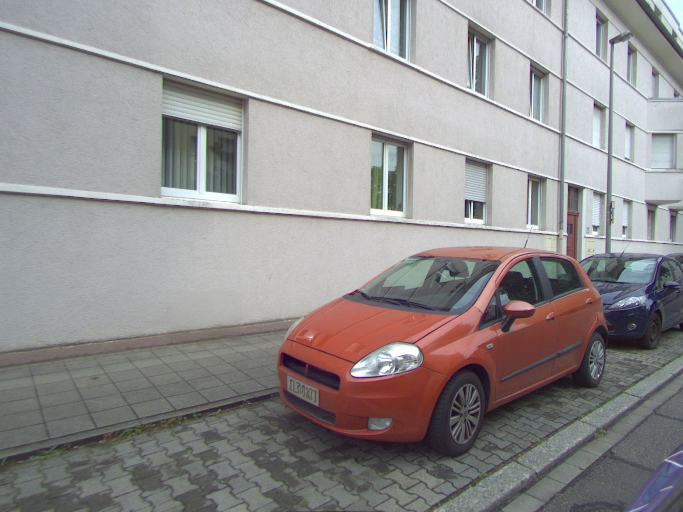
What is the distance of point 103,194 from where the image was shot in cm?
492

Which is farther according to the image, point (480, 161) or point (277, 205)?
point (480, 161)

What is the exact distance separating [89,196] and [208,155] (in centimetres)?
196

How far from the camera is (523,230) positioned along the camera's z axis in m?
11.5

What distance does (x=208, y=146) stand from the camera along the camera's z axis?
6395 millimetres

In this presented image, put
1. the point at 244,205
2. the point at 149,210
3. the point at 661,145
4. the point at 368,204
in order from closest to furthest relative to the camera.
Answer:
1. the point at 149,210
2. the point at 244,205
3. the point at 368,204
4. the point at 661,145

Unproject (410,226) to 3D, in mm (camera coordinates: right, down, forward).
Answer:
(1372, -574, 8497)

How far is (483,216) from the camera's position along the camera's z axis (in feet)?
34.8

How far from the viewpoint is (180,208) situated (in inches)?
218

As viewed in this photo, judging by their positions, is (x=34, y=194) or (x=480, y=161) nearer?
(x=34, y=194)

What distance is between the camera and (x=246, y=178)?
6.18 meters

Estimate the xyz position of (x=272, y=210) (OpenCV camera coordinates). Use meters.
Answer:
(-1.04, -0.66, 6.40)

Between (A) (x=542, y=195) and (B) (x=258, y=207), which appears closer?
(B) (x=258, y=207)

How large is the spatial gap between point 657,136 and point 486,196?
13626 millimetres

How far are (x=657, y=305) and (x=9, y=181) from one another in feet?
28.6

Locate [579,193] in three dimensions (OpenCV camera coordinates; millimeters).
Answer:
(8046, -2051, 14350)

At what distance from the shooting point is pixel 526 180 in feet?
38.0

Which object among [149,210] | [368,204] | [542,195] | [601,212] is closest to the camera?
[149,210]

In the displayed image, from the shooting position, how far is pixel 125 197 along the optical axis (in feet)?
16.7

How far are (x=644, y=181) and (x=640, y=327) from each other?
15.0 meters

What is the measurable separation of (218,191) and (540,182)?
1040 cm

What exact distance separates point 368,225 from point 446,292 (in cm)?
312

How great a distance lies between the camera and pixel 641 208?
18079 millimetres
